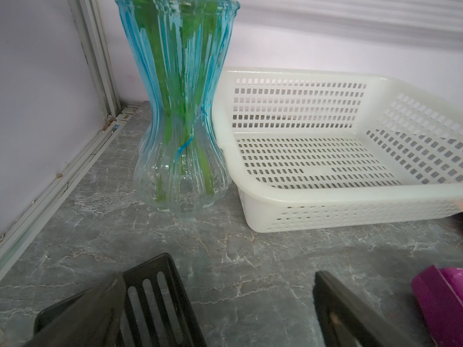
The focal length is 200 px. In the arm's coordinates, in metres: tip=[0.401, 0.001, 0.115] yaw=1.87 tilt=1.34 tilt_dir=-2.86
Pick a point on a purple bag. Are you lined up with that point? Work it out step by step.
Purple bag: pixel (444, 293)
Going straight down, the gripper lands at: (206, 337)
Offset right in the image: about 0.183 m
Offset up in the image: about 0.017 m
Image right, in the arm's axes = (cos(yaw), sin(yaw)) = (cos(1.87), sin(1.87)) = (-0.295, 0.956)
Image up, in the arm's axes = (-sin(yaw), cos(yaw)) = (-0.956, -0.295)
Move = offset right * image right + offset up * image up = 0.183 * (-0.295, 0.956) + 0.017 * (-0.956, -0.295) = (-0.070, 0.170) m
Target = tip + move = (0.401, 0.001) + (-0.070, 0.170) = (0.331, 0.171) m
Distance to move = sqrt((-0.070)^2 + 0.170^2) = 0.184 m
Lined up (within 0.02 m)? 0.184 >= 0.02, so no
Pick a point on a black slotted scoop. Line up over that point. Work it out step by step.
Black slotted scoop: pixel (137, 308)
Going straight down, the gripper lands at: (206, 337)
Offset right in the image: about -0.057 m
Offset up in the image: about 0.012 m
Image right, in the arm's axes = (cos(yaw), sin(yaw)) = (cos(1.87), sin(1.87)) = (-0.295, 0.956)
Image up, in the arm's axes = (-sin(yaw), cos(yaw)) = (-0.956, -0.295)
Move = offset right * image right + offset up * image up = -0.057 * (-0.295, 0.956) + 0.012 * (-0.956, -0.295) = (0.005, -0.058) m
Target = tip + move = (0.401, 0.001) + (0.005, -0.058) = (0.406, -0.057) m
Distance to move = sqrt(0.005^2 + (-0.058)^2) = 0.058 m
Lined up already (within 0.02 m)? 0.058 >= 0.02, so no
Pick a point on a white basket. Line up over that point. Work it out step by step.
White basket: pixel (342, 148)
Going straight down, the gripper lands at: (206, 337)
Offset right in the image: about 0.251 m
Offset up in the image: about 0.272 m
Image right, in the arm's axes = (cos(yaw), sin(yaw)) = (cos(1.87), sin(1.87)) = (-0.295, 0.956)
Image up, in the arm's axes = (-sin(yaw), cos(yaw)) = (-0.956, -0.295)
Move = offset right * image right + offset up * image up = 0.251 * (-0.295, 0.956) + 0.272 * (-0.956, -0.295) = (-0.334, 0.160) m
Target = tip + move = (0.401, 0.001) + (-0.334, 0.160) = (0.067, 0.161) m
Distance to move = sqrt((-0.334)^2 + 0.160^2) = 0.370 m
Lined up already (within 0.02 m)? 0.370 >= 0.02, so no
